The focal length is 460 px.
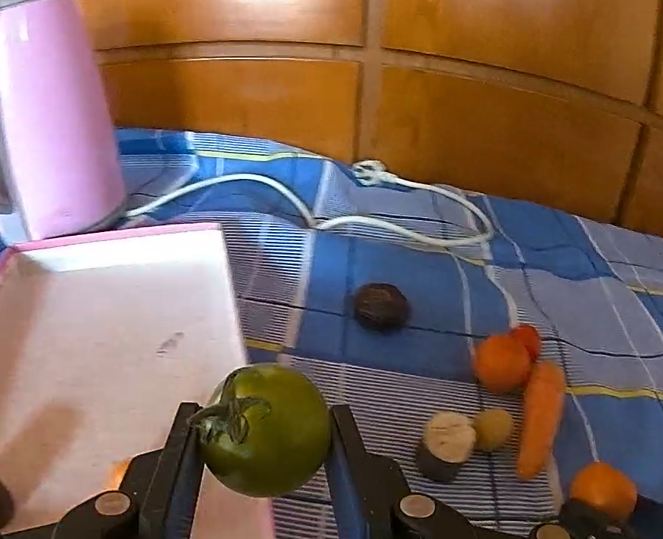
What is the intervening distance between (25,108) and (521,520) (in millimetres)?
460

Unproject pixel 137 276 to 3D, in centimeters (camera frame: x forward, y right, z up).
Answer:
(34.7, -15.6, -0.5)

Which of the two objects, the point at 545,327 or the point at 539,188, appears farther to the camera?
the point at 539,188

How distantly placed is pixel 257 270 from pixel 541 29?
1.448ft

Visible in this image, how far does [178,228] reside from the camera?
1.192 feet

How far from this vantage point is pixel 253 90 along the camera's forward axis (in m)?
0.52

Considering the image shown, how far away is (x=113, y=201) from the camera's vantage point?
40.9cm

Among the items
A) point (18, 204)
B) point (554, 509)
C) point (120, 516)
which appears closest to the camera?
point (120, 516)

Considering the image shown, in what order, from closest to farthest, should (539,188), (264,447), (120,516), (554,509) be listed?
(120,516)
(264,447)
(554,509)
(539,188)

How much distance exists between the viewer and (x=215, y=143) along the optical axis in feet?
1.76

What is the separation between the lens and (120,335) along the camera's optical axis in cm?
29.0

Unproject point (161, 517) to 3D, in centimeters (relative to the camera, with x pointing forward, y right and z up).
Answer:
(7.1, -3.0, -4.6)

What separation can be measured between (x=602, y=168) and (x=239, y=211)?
1.600 ft

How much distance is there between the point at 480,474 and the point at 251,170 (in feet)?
1.39

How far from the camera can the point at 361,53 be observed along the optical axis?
50.3cm

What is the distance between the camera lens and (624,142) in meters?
0.52

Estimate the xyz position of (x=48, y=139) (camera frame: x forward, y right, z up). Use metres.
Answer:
(0.330, -0.238, 0.117)

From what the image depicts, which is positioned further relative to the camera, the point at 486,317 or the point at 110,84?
the point at 110,84

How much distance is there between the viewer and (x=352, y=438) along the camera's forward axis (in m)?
0.10

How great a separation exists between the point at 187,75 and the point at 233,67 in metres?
0.06

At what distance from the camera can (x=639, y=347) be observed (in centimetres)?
34.7

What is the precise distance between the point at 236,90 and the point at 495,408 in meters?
0.45

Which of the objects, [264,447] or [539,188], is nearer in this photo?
[264,447]
